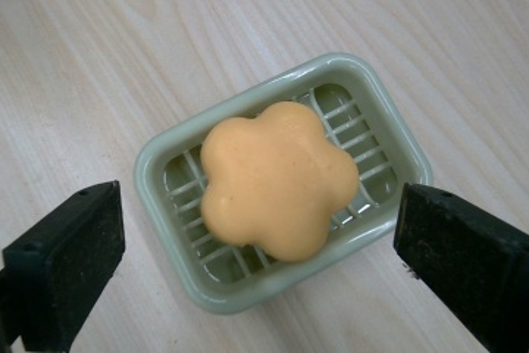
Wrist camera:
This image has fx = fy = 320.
> How wide is the pale green dish, for grasping purposes, in centimeters?
About 8.6 centimetres.
> Give me the longest visible dimension of the pale green dish. (Unit: centimeters)
About 12.3 centimetres.
> Could you estimate how far the pale green dish is from the camera, in centimeters?
About 14.4 centimetres.
